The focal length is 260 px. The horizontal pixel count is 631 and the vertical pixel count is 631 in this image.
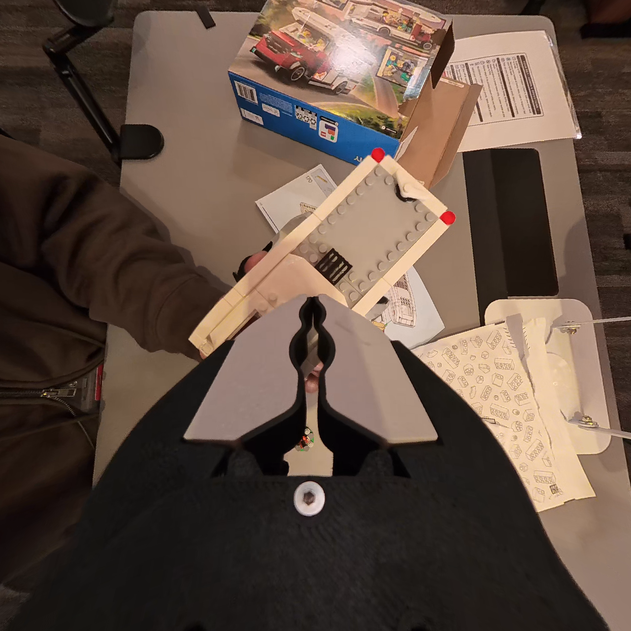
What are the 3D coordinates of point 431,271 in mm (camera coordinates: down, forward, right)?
(-70, 420, 183)

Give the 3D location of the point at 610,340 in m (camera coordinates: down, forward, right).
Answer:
(0.121, 1.269, 1.415)

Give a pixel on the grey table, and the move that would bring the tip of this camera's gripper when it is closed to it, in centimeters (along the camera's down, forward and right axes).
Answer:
[177, 102], offset (-35.3, 30.5, -23.3)

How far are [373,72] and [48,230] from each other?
0.460m

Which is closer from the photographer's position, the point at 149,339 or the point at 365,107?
the point at 149,339

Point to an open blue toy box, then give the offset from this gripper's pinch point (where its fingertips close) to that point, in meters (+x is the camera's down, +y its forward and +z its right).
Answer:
(327, 68), offset (-0.340, 0.230, 0.018)

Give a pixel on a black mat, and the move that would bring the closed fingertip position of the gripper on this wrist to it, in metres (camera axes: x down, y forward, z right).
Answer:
(512, 222), offset (-0.145, 0.290, 0.324)

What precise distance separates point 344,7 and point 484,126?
286 mm

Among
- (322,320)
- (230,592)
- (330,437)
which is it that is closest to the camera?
(230,592)

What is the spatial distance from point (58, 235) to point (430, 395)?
408mm

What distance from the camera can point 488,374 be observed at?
388mm

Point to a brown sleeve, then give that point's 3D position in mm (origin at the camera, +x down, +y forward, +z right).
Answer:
(85,256), at (-69, 310, -269)

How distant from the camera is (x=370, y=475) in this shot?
0.056 m

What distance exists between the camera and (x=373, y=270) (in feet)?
0.510

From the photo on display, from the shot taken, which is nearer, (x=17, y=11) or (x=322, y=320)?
(x=322, y=320)

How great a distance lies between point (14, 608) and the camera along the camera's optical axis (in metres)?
1.053

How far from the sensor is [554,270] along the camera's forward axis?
42.5cm

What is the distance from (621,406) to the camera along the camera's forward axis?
1209mm

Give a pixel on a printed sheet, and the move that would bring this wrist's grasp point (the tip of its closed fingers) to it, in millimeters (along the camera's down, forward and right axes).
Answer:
(505,85), offset (-396, 322, 336)

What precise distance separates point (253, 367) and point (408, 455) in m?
0.050

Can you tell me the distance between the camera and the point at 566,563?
0.365 m

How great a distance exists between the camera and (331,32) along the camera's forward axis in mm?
382
